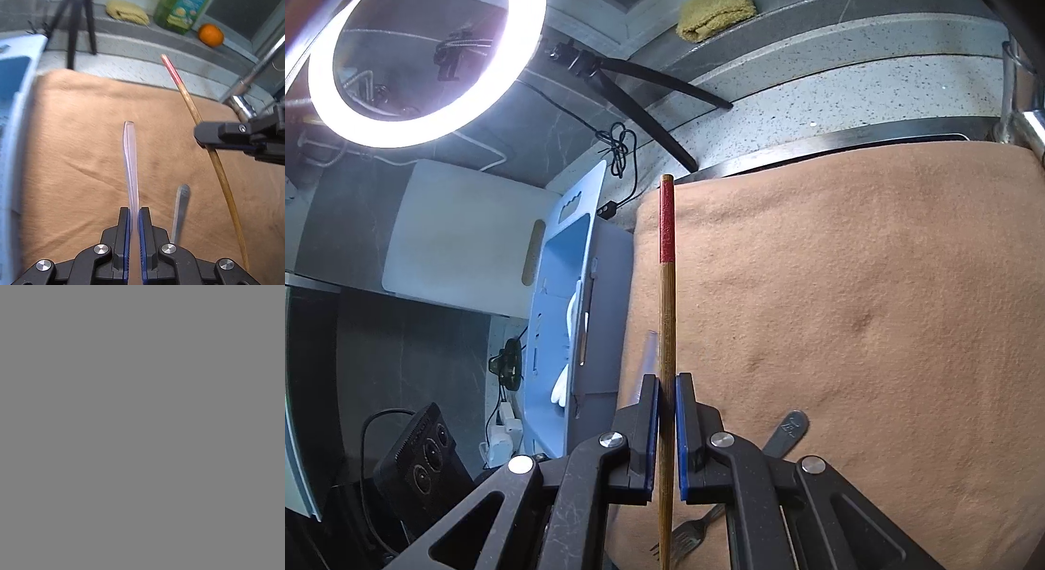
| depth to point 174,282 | 62 millimeters |
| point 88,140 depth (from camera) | 210 millimeters |
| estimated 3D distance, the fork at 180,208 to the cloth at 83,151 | 130 millimeters |
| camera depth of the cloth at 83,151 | 200 millimeters |
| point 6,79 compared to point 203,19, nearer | point 6,79 |
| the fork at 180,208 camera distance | 207 millimeters |
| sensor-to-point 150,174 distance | 217 millimeters |
